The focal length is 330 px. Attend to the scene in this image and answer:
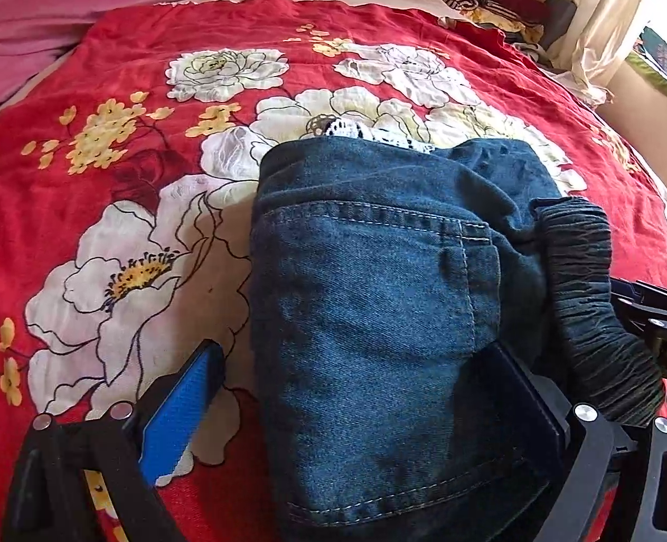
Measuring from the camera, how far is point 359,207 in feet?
0.334

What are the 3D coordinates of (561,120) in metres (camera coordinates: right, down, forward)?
(0.279, -0.184, 0.297)

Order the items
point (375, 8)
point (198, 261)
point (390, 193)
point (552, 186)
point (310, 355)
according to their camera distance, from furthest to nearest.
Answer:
point (375, 8)
point (552, 186)
point (198, 261)
point (390, 193)
point (310, 355)

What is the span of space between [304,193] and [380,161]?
0.031m

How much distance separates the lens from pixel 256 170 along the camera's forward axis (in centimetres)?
17.1

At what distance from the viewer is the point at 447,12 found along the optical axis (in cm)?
71.6

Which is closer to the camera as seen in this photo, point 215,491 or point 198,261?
point 215,491

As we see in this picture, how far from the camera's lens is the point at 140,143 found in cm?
17.5

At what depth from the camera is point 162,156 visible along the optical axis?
0.552ft

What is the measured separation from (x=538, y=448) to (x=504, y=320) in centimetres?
4.8

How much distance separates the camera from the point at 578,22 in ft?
2.975

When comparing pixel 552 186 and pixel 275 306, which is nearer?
pixel 275 306

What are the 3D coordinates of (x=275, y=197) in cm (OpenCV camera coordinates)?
(-2.0, -2.5, 11.0)

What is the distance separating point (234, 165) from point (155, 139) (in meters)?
0.069

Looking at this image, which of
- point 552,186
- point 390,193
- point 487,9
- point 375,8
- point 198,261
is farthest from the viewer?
point 487,9

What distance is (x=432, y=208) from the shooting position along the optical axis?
0.345 ft

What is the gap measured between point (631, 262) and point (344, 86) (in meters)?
0.283

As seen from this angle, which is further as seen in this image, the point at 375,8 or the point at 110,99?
the point at 375,8

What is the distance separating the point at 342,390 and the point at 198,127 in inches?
7.31

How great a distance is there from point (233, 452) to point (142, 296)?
0.071 metres

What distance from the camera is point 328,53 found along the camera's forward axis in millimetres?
269

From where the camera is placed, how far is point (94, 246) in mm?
131

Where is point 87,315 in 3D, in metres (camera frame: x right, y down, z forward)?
(-0.106, 0.020, 0.110)
